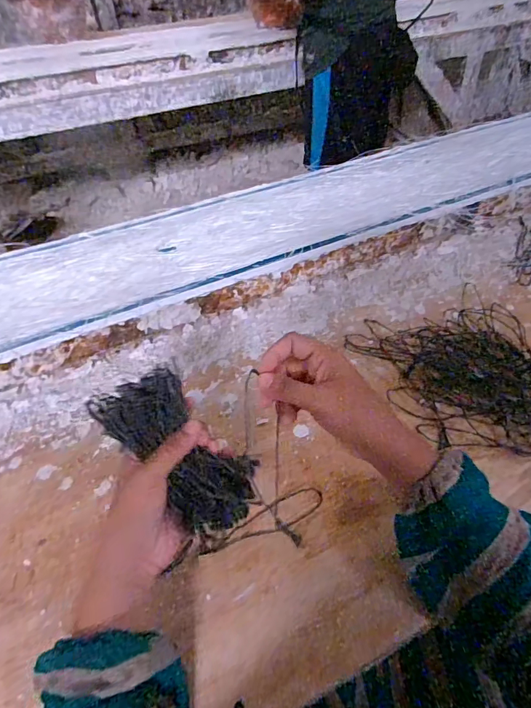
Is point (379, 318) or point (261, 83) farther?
point (261, 83)

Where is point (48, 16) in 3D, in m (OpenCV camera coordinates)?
(-0.647, -1.026, 1.330)

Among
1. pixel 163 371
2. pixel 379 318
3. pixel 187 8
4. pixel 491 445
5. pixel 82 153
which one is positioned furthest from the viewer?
pixel 82 153

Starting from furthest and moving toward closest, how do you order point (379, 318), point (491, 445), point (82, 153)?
point (82, 153), point (379, 318), point (491, 445)

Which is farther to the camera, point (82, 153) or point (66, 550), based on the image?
point (82, 153)

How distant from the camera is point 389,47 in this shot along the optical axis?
3.525ft

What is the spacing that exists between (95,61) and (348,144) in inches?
28.64

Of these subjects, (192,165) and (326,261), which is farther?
(192,165)

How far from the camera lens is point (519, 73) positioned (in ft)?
5.982

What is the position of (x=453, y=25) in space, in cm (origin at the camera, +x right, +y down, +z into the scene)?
(66.2, -116.2, 137.4)

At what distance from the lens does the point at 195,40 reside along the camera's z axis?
1.292 m

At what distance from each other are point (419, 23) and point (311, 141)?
0.649 meters

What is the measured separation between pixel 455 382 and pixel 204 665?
344 mm

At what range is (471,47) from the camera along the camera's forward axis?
1.451m

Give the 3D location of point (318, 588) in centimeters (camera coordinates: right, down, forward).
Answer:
(4.8, 19.0, 38.7)

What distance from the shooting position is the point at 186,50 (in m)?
1.237

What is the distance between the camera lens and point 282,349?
0.369 m

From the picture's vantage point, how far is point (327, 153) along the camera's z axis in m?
1.239

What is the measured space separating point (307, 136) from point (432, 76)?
2.199ft

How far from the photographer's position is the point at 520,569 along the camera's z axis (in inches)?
12.54

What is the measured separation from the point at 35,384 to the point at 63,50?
112.8 centimetres

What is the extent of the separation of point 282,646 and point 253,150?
250.5 cm

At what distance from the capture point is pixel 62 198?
7.490ft
